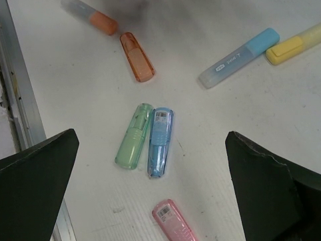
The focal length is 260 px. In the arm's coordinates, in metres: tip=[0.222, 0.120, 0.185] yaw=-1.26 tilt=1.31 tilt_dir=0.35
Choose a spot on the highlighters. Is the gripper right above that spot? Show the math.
Highlighters: at (162, 142)
Spot straight below the gripper: (173, 182)
Error right in the picture ≈ -0.012 m
Error up in the picture ≈ 0.045 m
Picture right, in the arm's axes = (cos(yaw), sin(yaw)) = (cos(-1.26), sin(-1.26)) = (0.306, -0.952)
Picture up, in the arm's axes = (-sin(yaw), cos(yaw)) = (0.952, 0.306)
Move = error right · picture right + error up · picture up = -0.012 · (0.306, -0.952) + 0.045 · (0.952, 0.306) = (0.039, 0.025) m
Goal = tip + move = (0.222, 0.120) + (0.039, 0.025) = (0.261, 0.145) m
Distance to move = √(0.039² + 0.025²) = 0.046 m
Lined up (within 0.02 m)? 0.046 ≥ 0.02, so no
